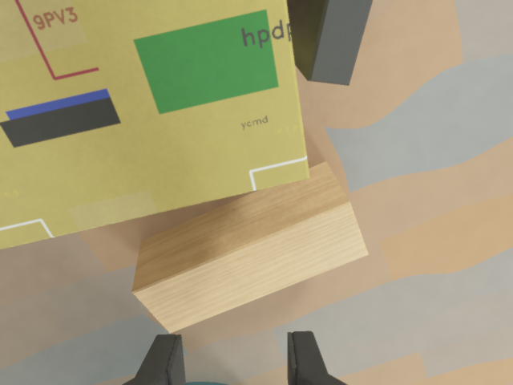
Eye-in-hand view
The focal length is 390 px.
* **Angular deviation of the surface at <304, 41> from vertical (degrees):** 0°
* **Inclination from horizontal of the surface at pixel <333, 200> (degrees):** 90°
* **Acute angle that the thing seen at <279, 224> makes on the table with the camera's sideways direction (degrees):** 23°
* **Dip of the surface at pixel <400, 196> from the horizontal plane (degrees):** 0°
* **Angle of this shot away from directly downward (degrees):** 34°
